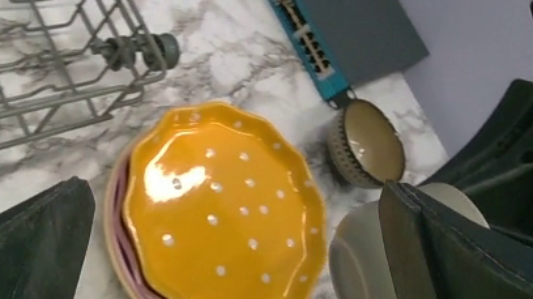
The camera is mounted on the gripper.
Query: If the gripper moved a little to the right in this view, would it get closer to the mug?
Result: Yes.
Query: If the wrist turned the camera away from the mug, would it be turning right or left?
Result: Left.
